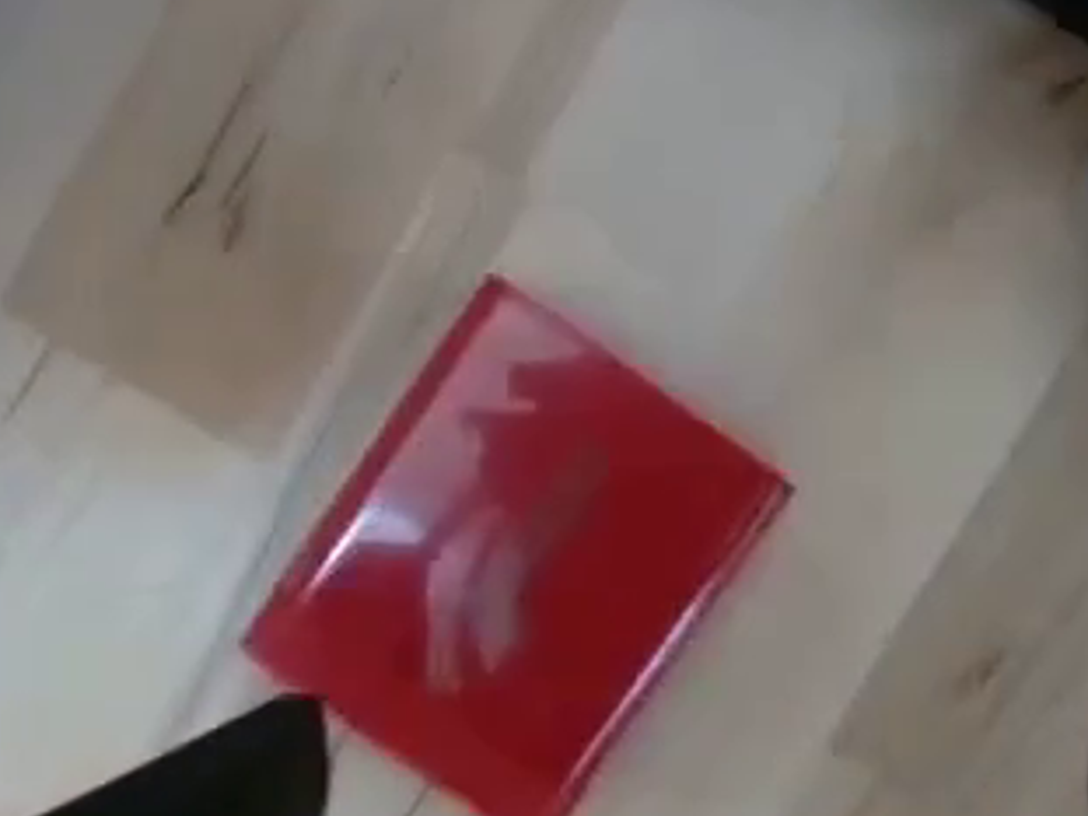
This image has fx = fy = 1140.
The breadth of the red block is about 1.7 inches.
From the lens, the red block is about 5.5 inches away.
